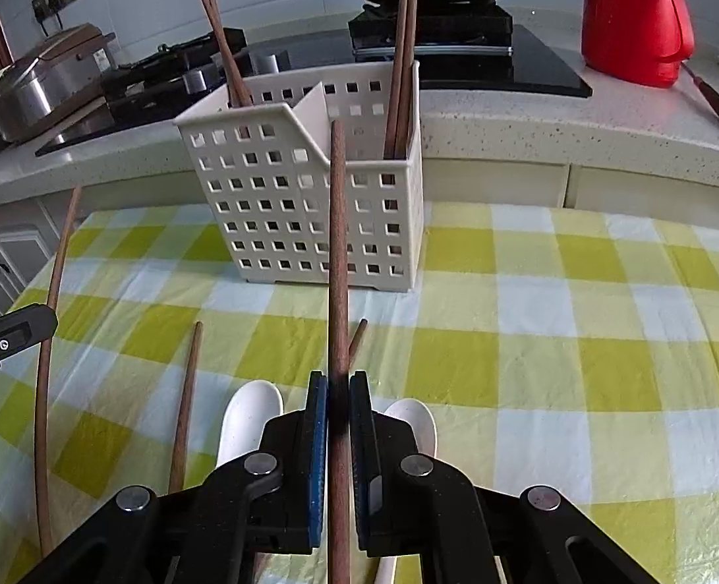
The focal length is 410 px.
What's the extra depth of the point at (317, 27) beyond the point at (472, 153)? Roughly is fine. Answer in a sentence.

The point at (317, 27) is farther by 427 millimeters.

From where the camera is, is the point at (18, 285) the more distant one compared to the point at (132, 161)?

Yes

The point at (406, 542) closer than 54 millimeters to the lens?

No

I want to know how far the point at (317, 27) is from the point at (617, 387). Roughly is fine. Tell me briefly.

About 854 millimeters apart.

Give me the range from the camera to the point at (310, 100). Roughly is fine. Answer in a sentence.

I'd estimate 249 millimeters.

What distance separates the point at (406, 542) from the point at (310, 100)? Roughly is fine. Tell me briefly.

~256 millimeters

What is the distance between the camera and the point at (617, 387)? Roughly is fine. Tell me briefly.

Somewhere near 215 millimeters.

